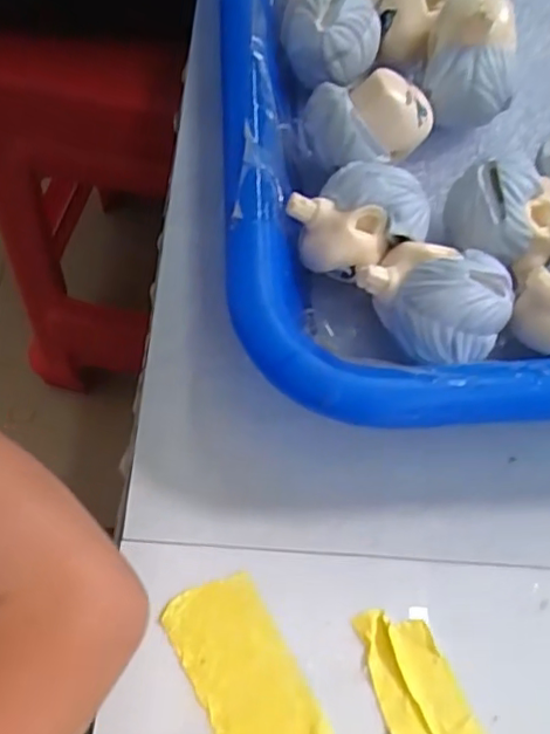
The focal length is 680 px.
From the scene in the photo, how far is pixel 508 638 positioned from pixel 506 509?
2.6 cm

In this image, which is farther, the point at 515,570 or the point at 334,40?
the point at 334,40

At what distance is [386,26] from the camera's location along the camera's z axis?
17.7cm

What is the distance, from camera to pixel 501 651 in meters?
0.133

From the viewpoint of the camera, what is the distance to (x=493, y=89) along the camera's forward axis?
163 millimetres

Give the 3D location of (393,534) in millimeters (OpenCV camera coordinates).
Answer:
(25, 35, 140)

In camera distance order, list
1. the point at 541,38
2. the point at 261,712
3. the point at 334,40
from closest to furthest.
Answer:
the point at 261,712
the point at 334,40
the point at 541,38

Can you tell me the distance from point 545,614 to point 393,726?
0.126 feet

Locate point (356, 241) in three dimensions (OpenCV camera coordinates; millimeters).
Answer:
(16, -25, 142)

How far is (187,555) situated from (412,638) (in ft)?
0.158

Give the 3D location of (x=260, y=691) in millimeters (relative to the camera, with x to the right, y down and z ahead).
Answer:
(-3, 62, 126)

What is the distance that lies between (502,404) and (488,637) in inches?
1.88

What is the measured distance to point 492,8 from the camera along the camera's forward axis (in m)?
0.159

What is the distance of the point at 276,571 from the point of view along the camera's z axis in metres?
0.137

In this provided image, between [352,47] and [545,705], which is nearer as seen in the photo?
[545,705]

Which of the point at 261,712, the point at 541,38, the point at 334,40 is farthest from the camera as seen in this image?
the point at 541,38

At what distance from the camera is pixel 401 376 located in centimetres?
12.6

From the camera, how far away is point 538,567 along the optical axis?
0.457 ft

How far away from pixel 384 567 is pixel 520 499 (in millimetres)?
33

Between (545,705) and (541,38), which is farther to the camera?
(541,38)

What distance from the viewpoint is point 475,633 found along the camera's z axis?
0.439 feet

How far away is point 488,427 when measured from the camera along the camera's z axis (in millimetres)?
127

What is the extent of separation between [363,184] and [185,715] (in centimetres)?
11.2
